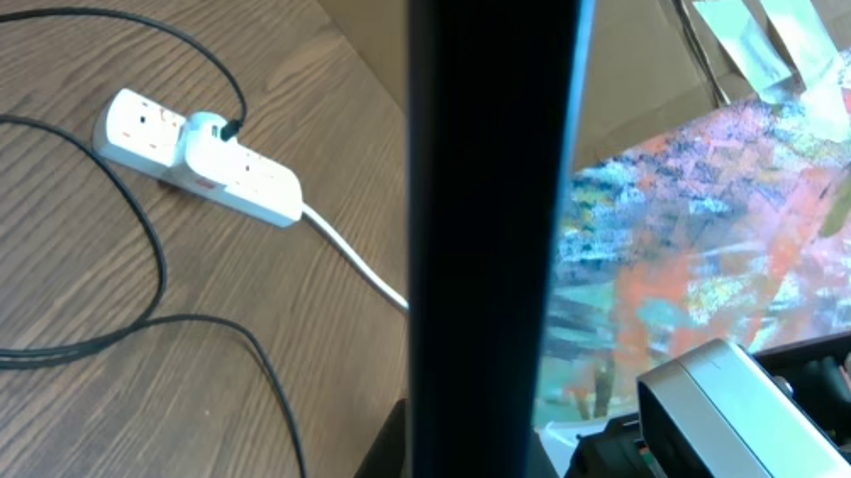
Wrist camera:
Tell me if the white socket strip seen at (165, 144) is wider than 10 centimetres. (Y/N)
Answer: N
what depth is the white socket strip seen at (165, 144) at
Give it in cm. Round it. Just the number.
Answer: 48
